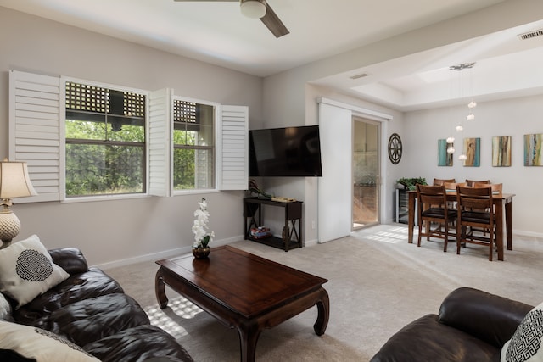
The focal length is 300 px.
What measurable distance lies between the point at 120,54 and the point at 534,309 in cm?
445

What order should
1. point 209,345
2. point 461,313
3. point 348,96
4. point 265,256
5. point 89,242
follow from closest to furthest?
point 461,313 < point 209,345 < point 89,242 < point 265,256 < point 348,96

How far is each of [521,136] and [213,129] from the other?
5689mm

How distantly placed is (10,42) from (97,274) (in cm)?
262

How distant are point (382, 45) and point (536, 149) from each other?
395cm

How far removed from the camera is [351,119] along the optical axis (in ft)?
18.4

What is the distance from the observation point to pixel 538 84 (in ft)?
16.2

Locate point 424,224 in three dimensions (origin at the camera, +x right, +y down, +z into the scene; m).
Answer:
(3.19, 0.90, 6.17)

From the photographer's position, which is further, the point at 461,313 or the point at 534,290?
the point at 534,290

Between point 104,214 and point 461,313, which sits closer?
point 461,313

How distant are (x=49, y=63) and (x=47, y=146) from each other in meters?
0.92

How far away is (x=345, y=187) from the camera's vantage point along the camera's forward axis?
17.9 ft

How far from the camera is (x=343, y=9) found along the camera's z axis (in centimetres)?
304

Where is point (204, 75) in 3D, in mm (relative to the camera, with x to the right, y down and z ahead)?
(-1039, -1621, 4562)

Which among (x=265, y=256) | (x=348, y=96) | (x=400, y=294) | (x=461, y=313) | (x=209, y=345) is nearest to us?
(x=461, y=313)

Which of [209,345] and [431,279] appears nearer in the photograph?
[209,345]

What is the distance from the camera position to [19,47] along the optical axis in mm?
3086

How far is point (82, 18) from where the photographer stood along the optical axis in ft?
10.6

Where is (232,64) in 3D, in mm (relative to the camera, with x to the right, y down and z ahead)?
(-605, -1834, 4641)

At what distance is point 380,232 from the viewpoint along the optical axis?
226 inches

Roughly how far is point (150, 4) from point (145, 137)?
5.45 ft

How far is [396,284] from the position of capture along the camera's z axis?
3.22 m

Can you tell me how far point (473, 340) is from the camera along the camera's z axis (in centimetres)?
144
